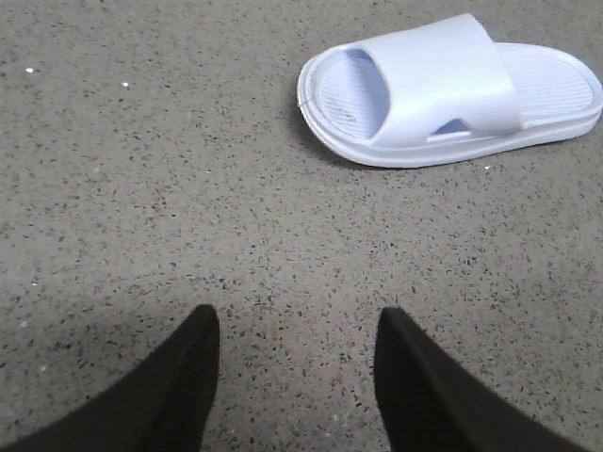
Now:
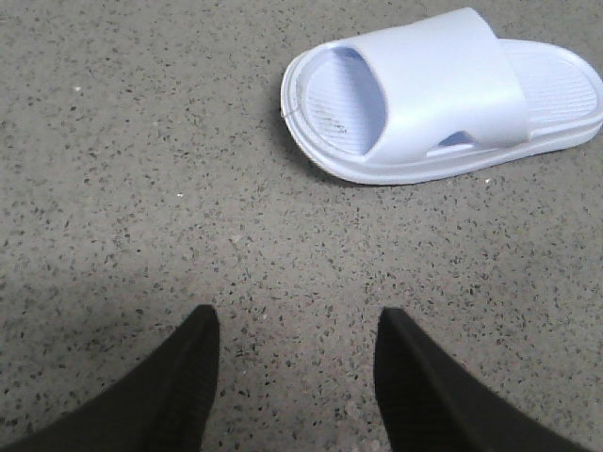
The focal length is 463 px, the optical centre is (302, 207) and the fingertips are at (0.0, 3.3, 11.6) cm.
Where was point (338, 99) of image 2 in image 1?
[348, 94]
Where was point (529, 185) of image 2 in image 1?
[527, 173]
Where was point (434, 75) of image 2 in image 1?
[434, 70]
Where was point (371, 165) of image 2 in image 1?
[376, 148]
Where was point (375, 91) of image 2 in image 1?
[382, 87]
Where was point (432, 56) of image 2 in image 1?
[432, 54]
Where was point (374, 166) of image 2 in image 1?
[379, 148]
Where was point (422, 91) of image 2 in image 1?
[422, 84]
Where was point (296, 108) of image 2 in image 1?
[310, 98]
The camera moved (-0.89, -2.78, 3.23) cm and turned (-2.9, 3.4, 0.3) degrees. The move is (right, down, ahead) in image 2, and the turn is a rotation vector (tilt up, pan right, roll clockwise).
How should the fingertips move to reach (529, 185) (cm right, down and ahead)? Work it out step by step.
In image 1: (527, 173)
Lens distortion: small
With the camera's turn undone = (527, 173) rotated by (2.9, -3.4, -0.3) degrees = (495, 149)
Disparity in y = 149 − 185 = -36 px
Pixels from centre = 149 − 207 = -58 px
Depth = (focal length × move down − pixels from centre × move ahead) ÷ disparity = (463 × (-2.78) − (-58) × 3.23) ÷ (-36) = (-1287.14 − (-187.34)) ÷ (-36) = -1099.8 ÷ (-36) = 30.5 cm
Right of the camera ≈ 14.8 cm
Down from the camera ≈ -1.4 cm
From the fingertips = (right, down, depth) − fingertips = (14.8, -1.4, 30.5) − (0.0, 3.3, 11.6) = (14.8, -4.7, 18.9) cm
Between the fingers? no
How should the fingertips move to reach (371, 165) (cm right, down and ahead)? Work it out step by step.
In image 1: (376, 148)
Lens distortion: small
With the camera's turn undone = (376, 148) rotated by (2.9, -3.4, -0.3) degrees = (348, 124)
Disparity in y = 124 − 165 = -41 px
Pixels from centre = 124 − 207 = -83 px
Depth = (focal length × move down − pixels from centre × move ahead) ÷ disparity = (463 × (-2.78) − (-83) × 3.23) ÷ (-41) = (-1287.14 − (-268.09)) ÷ (-41) = -1019.05 ÷ (-41) = 24.9 cm
Right of the camera = (x − centre x) × depth ÷ focal length = (371 − 302) × 24.9 ÷ 463 = 3.7 cm
Down from the camera = (y − centre y) × depth ÷ focal length = (165 − 207) × 24.9 ÷ 463 = -2.3 cm
From the fingertips = (right, down, depth) − fingertips = (3.7, -2.3, 24.9) − (0.0, 3.3, 11.6) = (3.7, -5.6, 13.3) cm
Between the fingers? no
